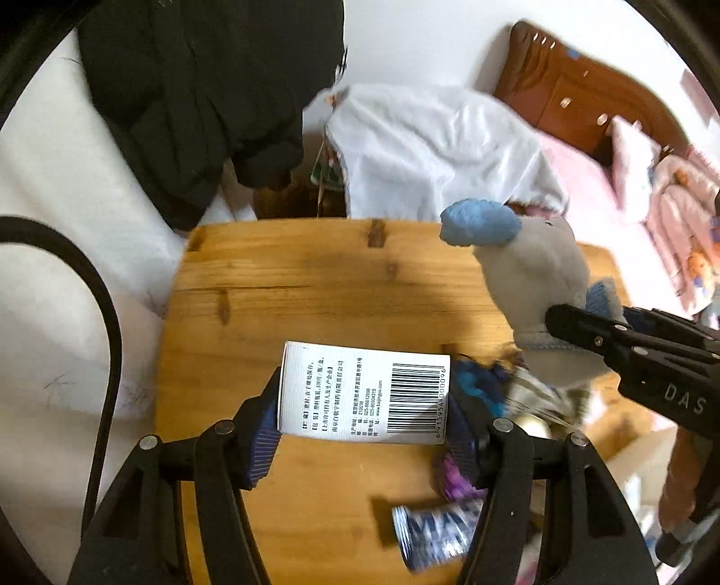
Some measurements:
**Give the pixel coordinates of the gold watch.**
I don't see the gold watch anywhere in the frame.

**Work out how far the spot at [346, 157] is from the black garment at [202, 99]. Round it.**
11 inches

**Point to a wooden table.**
[314, 279]

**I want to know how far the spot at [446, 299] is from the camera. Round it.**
10 inches

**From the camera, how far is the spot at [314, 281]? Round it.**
10 inches

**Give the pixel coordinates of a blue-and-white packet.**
[434, 530]

